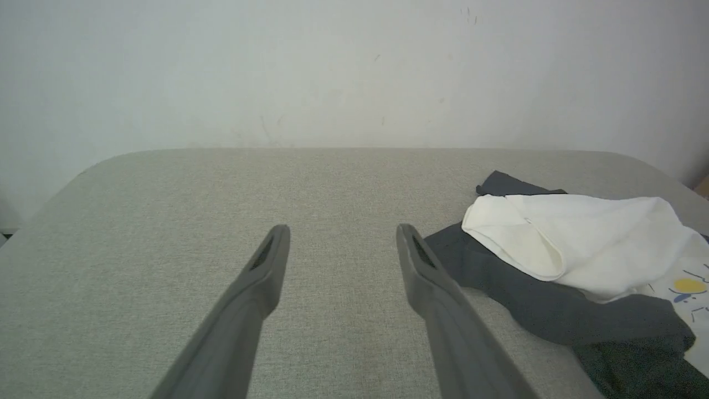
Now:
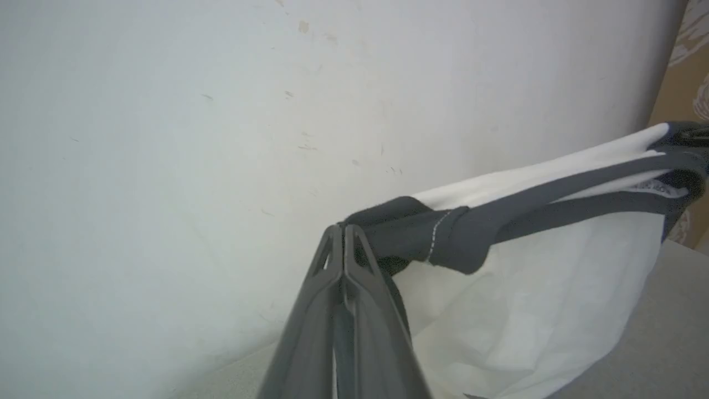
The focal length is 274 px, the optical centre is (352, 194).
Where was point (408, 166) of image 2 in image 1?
[460, 12]
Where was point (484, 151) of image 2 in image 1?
[550, 32]
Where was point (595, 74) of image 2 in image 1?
out of view
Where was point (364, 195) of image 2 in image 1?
[401, 29]
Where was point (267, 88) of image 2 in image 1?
out of view
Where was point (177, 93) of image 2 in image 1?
out of view
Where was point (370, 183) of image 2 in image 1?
[412, 16]
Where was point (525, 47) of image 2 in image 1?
out of view
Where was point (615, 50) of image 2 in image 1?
out of view
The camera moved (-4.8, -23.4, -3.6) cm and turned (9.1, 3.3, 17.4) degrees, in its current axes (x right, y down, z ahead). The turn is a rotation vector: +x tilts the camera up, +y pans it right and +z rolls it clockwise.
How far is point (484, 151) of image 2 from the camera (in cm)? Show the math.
Match in image 1: (550, 32)
Lens distortion: too large to triangulate
Depth by eye ≈ 63.1 cm
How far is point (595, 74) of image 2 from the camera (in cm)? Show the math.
Match in image 1: out of view, so can't triangulate
Depth by eye ≈ 62.4 cm
